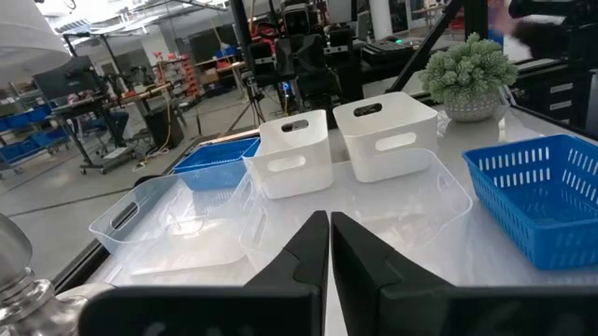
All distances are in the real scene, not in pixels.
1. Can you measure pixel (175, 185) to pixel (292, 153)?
279 mm.
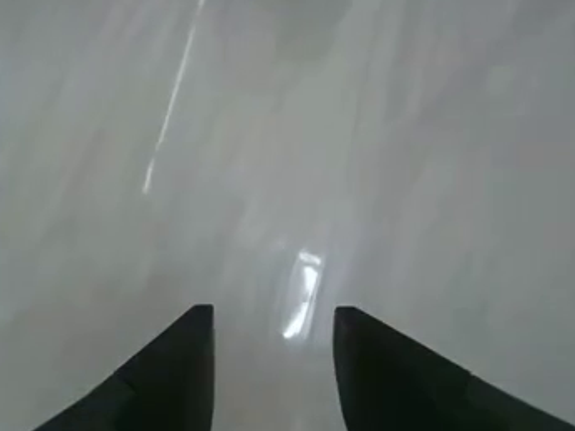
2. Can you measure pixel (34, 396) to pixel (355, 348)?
160 mm.
